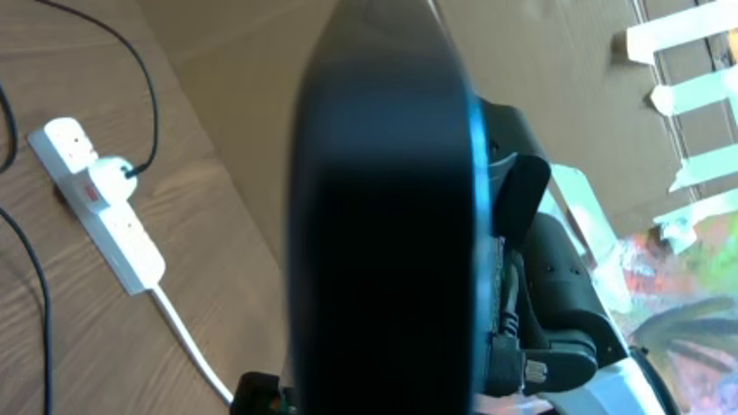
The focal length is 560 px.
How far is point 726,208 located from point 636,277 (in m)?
0.197

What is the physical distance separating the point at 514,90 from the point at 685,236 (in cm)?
41.4

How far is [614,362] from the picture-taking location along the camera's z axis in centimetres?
29.3

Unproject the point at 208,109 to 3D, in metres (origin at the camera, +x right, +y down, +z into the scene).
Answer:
(-0.281, -0.172, 0.994)

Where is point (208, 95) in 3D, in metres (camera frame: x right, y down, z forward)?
(-0.279, -0.195, 0.985)

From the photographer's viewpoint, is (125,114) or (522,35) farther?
(522,35)

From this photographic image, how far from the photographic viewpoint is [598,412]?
0.342 meters

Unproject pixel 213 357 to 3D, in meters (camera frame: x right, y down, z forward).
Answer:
(-0.204, 0.196, 0.752)

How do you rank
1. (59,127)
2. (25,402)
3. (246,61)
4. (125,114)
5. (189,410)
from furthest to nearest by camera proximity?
(246,61) > (125,114) > (189,410) > (59,127) > (25,402)

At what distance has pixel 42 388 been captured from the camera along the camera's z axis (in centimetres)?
49.4

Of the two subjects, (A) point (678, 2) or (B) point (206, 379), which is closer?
(B) point (206, 379)

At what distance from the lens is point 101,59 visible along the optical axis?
0.773 meters

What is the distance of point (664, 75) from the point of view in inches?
35.25

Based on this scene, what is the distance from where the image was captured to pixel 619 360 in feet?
0.958

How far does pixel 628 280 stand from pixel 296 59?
72.6 centimetres

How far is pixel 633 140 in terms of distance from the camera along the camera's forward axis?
36.92 inches

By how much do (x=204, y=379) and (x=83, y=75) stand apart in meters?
0.417

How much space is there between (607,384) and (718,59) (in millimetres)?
784

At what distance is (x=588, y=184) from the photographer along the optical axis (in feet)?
3.192

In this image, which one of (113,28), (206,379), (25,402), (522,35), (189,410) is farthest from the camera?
(522,35)

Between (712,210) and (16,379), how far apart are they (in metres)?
1.035

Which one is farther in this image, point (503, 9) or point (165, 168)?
point (503, 9)

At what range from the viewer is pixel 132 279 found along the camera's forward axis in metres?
0.641
